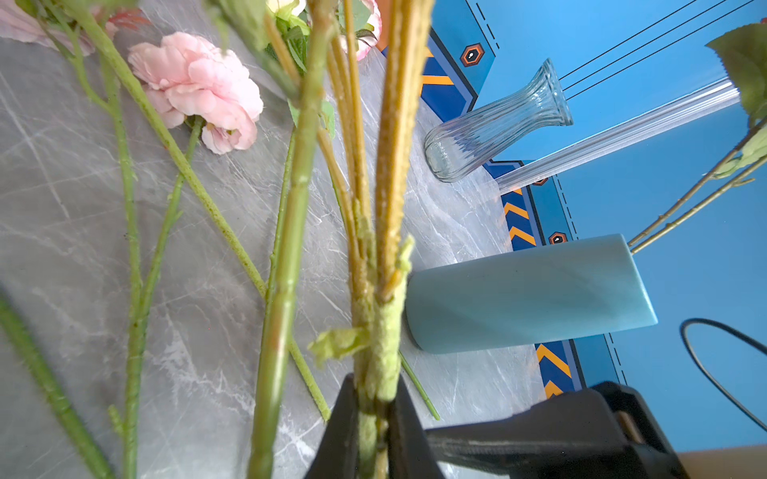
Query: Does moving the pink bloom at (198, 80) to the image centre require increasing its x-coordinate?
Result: Yes
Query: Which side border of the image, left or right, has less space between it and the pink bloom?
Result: Left
